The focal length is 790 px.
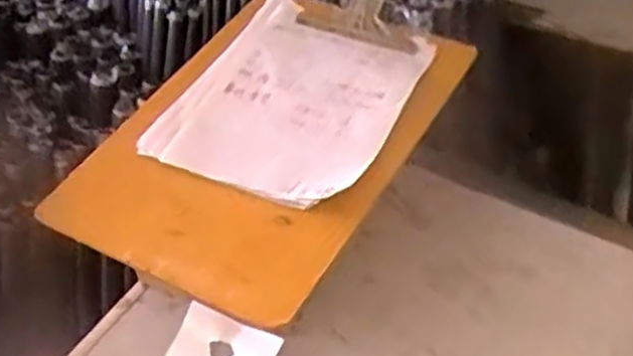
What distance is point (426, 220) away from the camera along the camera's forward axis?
61.6 centimetres

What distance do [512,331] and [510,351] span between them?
1.6 centimetres

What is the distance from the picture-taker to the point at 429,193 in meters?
0.636

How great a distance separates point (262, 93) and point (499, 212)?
209 mm

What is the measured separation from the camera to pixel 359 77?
0.580 meters

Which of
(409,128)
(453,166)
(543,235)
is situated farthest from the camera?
(453,166)

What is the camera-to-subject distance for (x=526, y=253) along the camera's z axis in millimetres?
591

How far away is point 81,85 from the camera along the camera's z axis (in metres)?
0.862

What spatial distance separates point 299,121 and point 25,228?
36.7 centimetres

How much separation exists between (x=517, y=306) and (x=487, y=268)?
3.8 centimetres

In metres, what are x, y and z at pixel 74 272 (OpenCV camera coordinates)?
(-0.263, 0.103, 0.847)

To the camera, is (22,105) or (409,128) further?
(22,105)

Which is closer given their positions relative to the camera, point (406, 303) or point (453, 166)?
point (406, 303)

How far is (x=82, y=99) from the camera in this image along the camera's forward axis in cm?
85.9

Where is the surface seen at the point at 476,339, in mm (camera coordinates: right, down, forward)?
(113, 115, 552)

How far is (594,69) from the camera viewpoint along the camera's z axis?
1.220 meters

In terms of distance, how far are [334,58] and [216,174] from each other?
0.144 metres

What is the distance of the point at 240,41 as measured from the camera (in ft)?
2.024

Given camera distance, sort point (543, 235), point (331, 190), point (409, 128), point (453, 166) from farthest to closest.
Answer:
point (453, 166), point (543, 235), point (409, 128), point (331, 190)

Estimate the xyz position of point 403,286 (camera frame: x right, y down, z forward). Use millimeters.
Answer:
(64, 80, 579)

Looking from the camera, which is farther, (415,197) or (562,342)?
(415,197)

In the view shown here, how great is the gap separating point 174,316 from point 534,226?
282mm

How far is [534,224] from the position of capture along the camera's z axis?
608 millimetres
